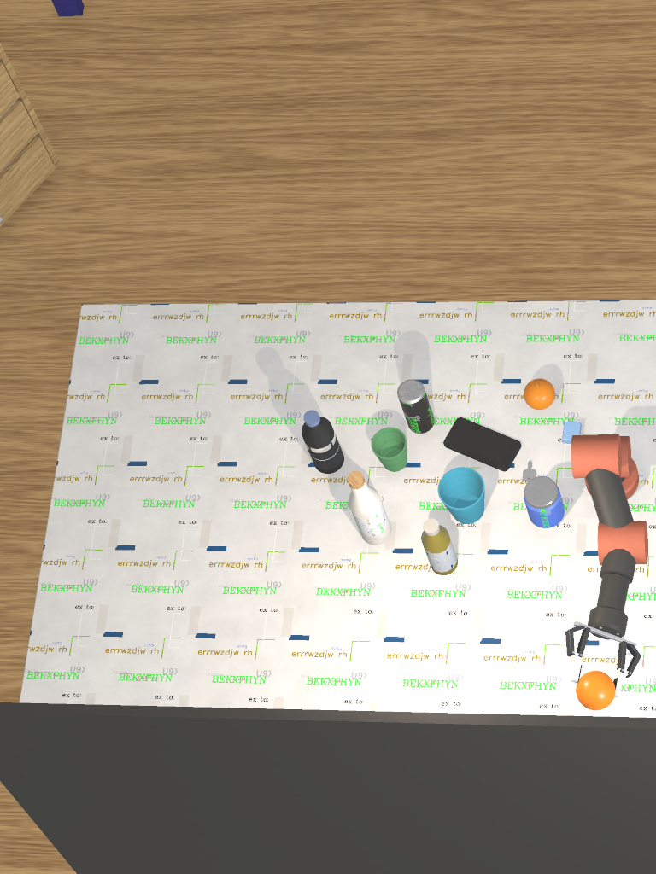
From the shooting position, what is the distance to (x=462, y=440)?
5.462 m

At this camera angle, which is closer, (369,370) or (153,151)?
(369,370)

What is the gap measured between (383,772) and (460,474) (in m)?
0.624

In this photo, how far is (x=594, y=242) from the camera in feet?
21.053

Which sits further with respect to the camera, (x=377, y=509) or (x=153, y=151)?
(x=153, y=151)

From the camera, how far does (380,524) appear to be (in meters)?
5.340

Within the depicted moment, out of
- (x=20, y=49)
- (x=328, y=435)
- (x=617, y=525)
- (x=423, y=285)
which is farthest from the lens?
(x=20, y=49)

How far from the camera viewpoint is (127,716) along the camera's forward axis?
4938 millimetres

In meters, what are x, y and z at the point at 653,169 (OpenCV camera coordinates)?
(0.749, -0.616, 6.477)

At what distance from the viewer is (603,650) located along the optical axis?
205.36 inches

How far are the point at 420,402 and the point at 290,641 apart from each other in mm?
519

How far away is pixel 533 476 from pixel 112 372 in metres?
0.902

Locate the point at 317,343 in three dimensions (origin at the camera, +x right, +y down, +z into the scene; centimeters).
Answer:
(-2.1, -18.7, 563.3)

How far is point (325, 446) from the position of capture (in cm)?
539.9

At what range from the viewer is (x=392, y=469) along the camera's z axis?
5452mm

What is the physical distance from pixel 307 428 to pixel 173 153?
1.569 meters

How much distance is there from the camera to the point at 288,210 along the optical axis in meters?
6.612
